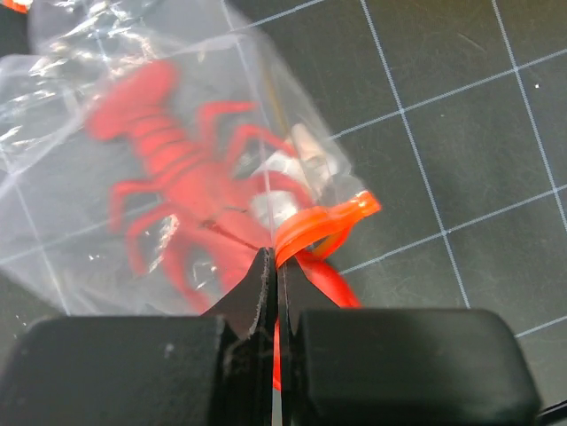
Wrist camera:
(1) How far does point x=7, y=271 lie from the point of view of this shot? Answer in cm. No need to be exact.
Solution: Its depth is about 28 centimeters.
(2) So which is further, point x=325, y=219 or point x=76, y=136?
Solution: It would be point x=76, y=136.
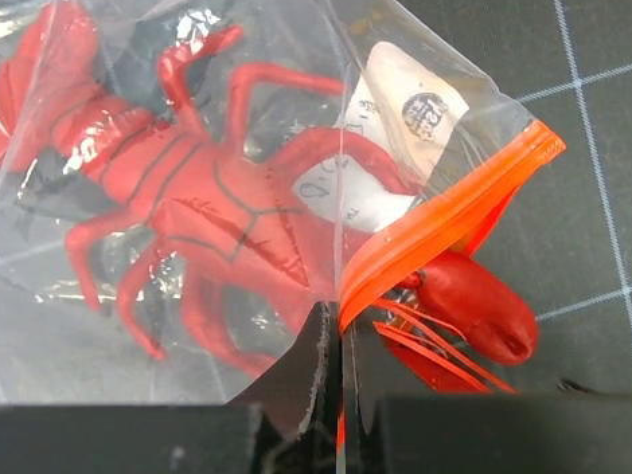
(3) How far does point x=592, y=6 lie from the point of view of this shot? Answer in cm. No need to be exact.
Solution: Its depth is about 25 centimeters.
